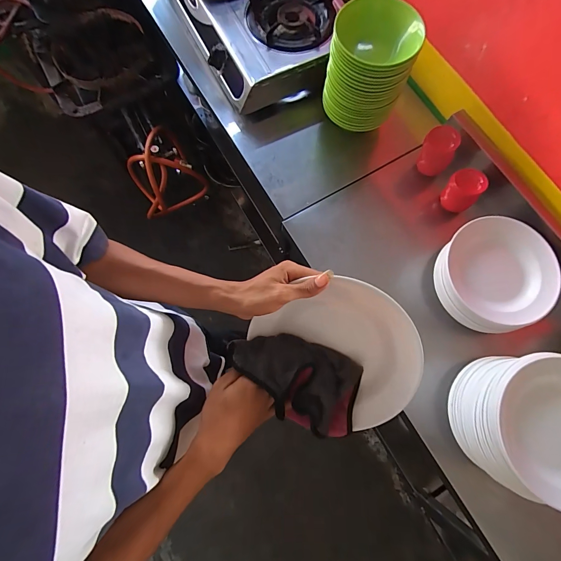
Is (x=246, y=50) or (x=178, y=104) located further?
(x=178, y=104)

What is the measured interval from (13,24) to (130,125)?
0.66 metres

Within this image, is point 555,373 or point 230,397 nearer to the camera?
point 230,397

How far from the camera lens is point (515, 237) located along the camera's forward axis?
67.0 centimetres

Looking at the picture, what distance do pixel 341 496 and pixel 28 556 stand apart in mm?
1571

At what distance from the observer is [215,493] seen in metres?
1.49

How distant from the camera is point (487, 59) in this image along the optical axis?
701mm

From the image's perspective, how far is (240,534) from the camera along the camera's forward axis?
1422 millimetres

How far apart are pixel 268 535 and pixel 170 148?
5.434 ft

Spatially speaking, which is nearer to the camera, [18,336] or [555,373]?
[18,336]

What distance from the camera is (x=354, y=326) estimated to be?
417 millimetres

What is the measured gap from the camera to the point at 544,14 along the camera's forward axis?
0.58 meters

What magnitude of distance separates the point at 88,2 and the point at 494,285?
154.5 cm

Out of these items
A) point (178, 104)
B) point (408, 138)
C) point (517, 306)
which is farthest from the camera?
point (178, 104)

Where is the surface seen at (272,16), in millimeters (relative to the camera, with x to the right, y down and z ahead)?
(-20, -692, 839)

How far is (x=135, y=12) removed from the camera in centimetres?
106.7

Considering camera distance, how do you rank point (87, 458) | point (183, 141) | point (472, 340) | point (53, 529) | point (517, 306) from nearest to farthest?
point (53, 529) < point (87, 458) < point (517, 306) < point (472, 340) < point (183, 141)

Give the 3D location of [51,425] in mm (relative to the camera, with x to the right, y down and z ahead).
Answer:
(-157, 100, 220)

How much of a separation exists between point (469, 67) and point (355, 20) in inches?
11.39

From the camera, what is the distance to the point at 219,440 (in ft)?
1.24

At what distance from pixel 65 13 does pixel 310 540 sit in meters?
2.29

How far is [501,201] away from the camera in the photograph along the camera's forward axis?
841 mm

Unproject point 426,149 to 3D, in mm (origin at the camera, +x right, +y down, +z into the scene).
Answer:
(351, -315, 772)
